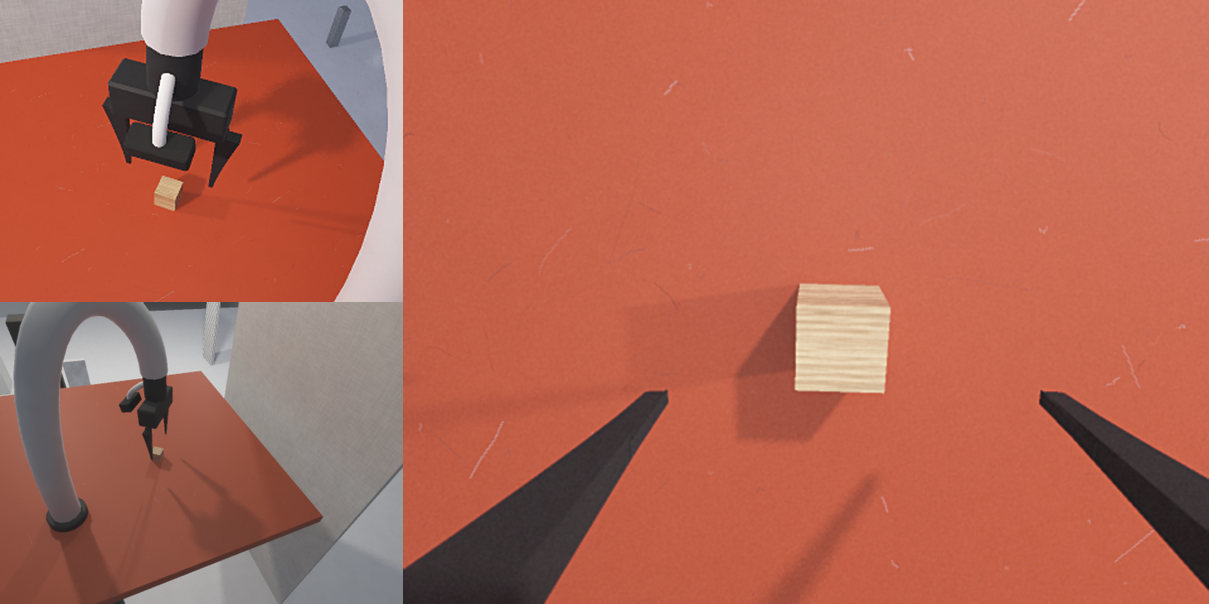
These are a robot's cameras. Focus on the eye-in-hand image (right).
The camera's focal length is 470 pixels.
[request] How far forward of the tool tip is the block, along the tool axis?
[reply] About 2.0 cm
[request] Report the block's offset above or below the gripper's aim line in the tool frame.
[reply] 1.1 cm up
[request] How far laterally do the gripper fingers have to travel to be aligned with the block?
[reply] 0.2 cm to the left
